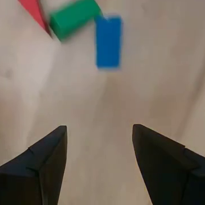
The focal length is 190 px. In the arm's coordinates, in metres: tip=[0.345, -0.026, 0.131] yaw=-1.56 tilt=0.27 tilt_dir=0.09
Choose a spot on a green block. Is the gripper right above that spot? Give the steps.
Green block: at (75, 16)
Where the gripper would land: (91, 110)
Gap right in the picture ≈ -0.021 m
Gap up in the picture ≈ 0.114 m
Picture right, in the arm's axes = (cos(yaw), sin(yaw)) = (cos(-1.56), sin(-1.56)) = (0.011, -1.000)
Picture up, in the arm's axes = (-sin(yaw), cos(yaw)) = (1.000, 0.011)
Move = gap right × picture right + gap up × picture up = -0.021 × (0.011, -1.000) + 0.114 × (1.000, 0.011) = (0.114, 0.022) m
Target = tip + move = (0.345, -0.026) + (0.114, 0.022) = (0.459, -0.004) m
Distance to move = √(0.114² + 0.022²) = 0.116 m
Lined up (within 0.02 m)? 0.116 ≥ 0.02, so no
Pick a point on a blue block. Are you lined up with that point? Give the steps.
Blue block: at (108, 41)
Where the gripper would land: (91, 110)
Gap right in the picture ≈ 0.019 m
Gap up in the picture ≈ 0.086 m
Picture right, in the arm's axes = (cos(yaw), sin(yaw)) = (cos(-1.56), sin(-1.56)) = (0.011, -1.000)
Picture up, in the arm's axes = (-sin(yaw), cos(yaw)) = (1.000, 0.011)
Move = gap right × picture right + gap up × picture up = 0.019 × (0.011, -1.000) + 0.086 × (1.000, 0.011) = (0.086, -0.018) m
Target = tip + move = (0.345, -0.026) + (0.086, -0.018) = (0.431, -0.044) m
Distance to move = √(0.086² + (-0.018)²) = 0.088 m
Lined up (within 0.02 m)? 0.088 ≥ 0.02, so no
